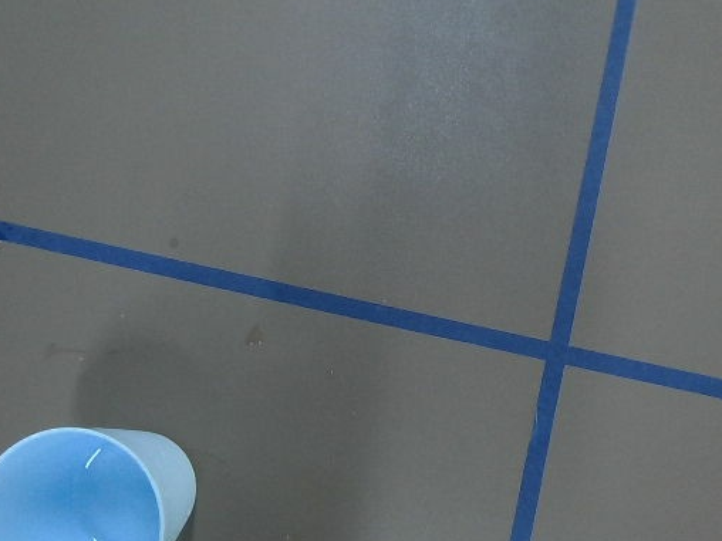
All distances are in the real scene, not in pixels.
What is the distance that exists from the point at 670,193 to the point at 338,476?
0.226 metres

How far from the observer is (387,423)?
1.091 feet

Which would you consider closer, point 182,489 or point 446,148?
point 182,489

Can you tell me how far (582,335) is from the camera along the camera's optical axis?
33.6 centimetres

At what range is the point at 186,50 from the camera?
0.361 meters

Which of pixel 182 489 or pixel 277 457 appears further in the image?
pixel 277 457

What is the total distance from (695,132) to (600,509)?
203 millimetres

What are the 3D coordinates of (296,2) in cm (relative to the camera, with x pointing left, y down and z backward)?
(3.5, -14.6, -36.3)

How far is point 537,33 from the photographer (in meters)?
0.356

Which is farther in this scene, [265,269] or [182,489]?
[265,269]

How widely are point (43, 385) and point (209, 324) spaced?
92mm

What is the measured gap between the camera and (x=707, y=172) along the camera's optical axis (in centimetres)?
34.4

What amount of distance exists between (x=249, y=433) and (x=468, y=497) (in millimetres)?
116

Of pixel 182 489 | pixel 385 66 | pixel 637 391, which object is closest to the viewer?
pixel 182 489

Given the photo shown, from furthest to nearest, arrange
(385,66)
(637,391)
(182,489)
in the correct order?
1. (385,66)
2. (637,391)
3. (182,489)

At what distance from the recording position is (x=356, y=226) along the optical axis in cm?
34.6

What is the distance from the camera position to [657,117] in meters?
0.349

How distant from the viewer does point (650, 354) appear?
33.3cm

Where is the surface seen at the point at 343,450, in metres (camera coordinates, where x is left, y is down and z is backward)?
(0.009, 0.092, -0.331)

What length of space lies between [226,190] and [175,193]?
2.7 centimetres

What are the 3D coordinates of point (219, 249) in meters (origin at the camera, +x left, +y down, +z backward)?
(0.074, -0.011, -0.346)

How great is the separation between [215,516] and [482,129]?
0.800 ft

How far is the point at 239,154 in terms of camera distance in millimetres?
353
